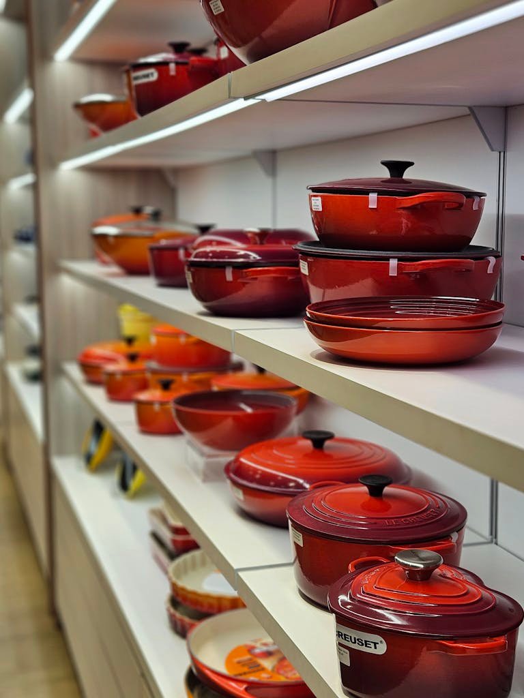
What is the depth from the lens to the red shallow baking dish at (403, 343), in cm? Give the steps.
Edges: (309, 333), (498, 337)
Physical span parallel to the image plane ≈ 19.7 cm
Apparent span = √((498 − 309)² + (337 − 333)²) = 189 px
Focal length ≈ 890 px
Depth = focal length × physical span / apparent span = 890 × 19.7 / 189 = 92.8 cm
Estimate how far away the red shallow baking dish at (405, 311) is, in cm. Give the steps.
Edges: (306, 313), (503, 313)
Physical span parallel to the image plane ≈ 22.1 cm
Apparent span = 503 − 306 = 197 px
Depth = focal length × physical span / apparent span = 890 × 22.1 / 197 = 99.8 cm
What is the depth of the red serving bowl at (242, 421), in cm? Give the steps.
Edges: (173, 414), (295, 414)
Physical span parallel to the image plane ≈ 25.0 cm
Apparent span = 295 − 173 = 122 px
Depth = focal length × physical span / apparent span = 890 × 25.0 / 122 = 182.4 cm
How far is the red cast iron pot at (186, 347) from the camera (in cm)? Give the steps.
Edges: (152, 332), (228, 365)
Physical span parallel to the image plane ≈ 23.2 cm
Apparent span = √((228 − 152)² + (365 − 332)²) = 83 px
Depth = focal length × physical span / apparent span = 890 × 23.2 / 83 = 248.8 cm
